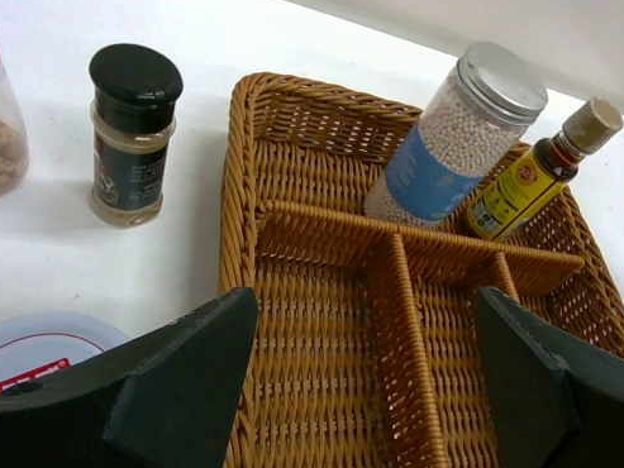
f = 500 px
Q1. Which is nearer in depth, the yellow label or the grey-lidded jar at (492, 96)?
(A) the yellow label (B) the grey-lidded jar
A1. B

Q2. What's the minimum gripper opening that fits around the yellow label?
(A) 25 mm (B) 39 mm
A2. B

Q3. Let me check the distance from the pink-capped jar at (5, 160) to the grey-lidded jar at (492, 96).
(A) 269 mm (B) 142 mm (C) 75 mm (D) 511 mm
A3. A

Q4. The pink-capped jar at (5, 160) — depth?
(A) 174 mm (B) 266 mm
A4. B

